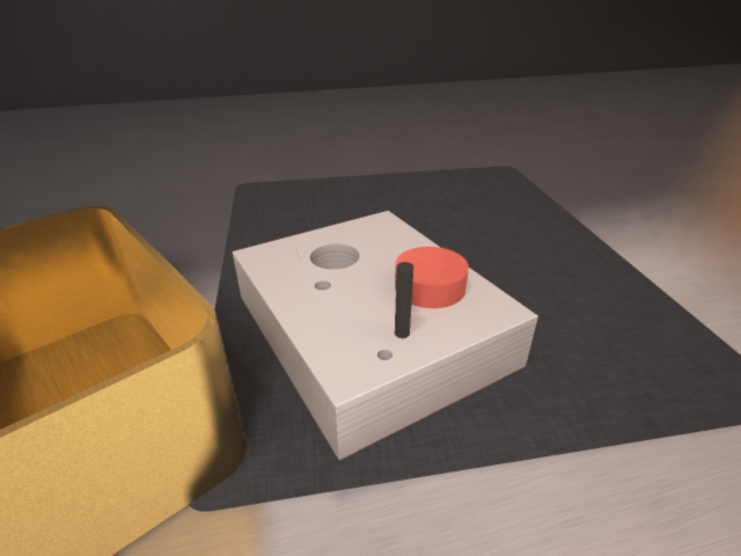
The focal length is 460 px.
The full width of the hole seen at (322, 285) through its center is 0.010 metres.
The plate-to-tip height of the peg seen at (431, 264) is 0.015 metres.
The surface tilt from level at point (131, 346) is 0 deg.
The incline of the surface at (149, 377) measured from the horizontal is 90 deg.
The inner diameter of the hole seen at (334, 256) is 0.031 metres.
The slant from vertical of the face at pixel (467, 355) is 1 deg.
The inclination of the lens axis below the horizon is 34 deg.
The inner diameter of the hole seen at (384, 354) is 0.007 metres.
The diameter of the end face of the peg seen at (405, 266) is 0.008 metres.
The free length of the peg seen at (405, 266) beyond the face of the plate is 0.039 metres.
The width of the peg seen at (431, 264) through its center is 0.040 metres.
